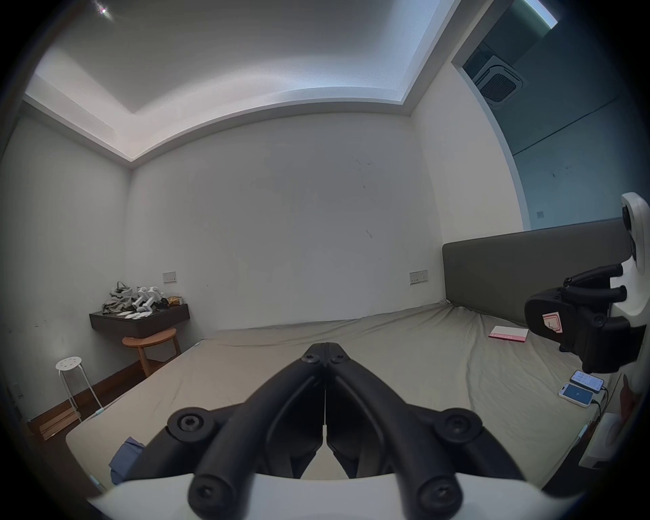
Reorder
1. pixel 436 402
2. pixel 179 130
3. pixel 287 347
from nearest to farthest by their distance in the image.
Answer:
pixel 436 402, pixel 287 347, pixel 179 130

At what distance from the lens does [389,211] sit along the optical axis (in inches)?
58.48

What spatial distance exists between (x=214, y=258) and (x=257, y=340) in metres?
0.767

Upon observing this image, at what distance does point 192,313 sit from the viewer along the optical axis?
55.26 inches

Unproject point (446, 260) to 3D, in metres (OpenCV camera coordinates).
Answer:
(1.011, 0.001, 1.412)

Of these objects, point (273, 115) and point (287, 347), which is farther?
point (273, 115)

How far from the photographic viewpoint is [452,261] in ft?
4.339

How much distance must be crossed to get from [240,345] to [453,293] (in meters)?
1.631

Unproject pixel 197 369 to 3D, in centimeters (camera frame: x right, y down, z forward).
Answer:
(-66.2, 56.5, 75.2)

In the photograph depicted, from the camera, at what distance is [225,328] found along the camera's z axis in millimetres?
1415

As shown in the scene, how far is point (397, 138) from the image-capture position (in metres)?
1.502

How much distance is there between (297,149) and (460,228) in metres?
1.480

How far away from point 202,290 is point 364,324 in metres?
1.336

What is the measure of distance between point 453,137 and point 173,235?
249.2 centimetres

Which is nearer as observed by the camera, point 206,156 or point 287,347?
point 287,347

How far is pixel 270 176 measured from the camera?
1447mm

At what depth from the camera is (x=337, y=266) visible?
146.0 cm

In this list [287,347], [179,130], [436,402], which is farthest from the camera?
[179,130]

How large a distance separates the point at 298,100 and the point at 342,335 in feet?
6.349

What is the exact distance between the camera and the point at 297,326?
4.548 feet

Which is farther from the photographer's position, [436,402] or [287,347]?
[287,347]

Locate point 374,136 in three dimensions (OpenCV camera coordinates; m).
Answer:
(0.455, -1.139, 1.492)

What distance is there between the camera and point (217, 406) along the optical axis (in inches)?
19.64
